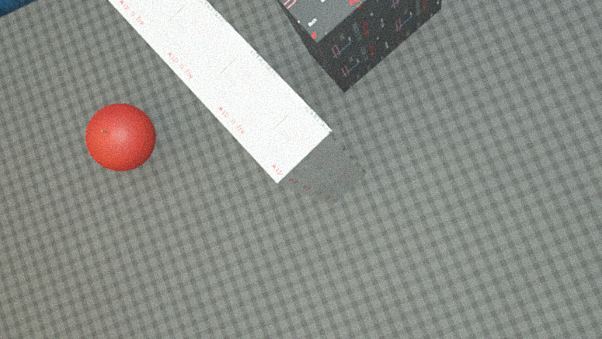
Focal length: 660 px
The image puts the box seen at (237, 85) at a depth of fifty centimetres.
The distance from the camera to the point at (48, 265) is eighty-three centimetres.
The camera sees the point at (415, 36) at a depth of seventy-seven centimetres.
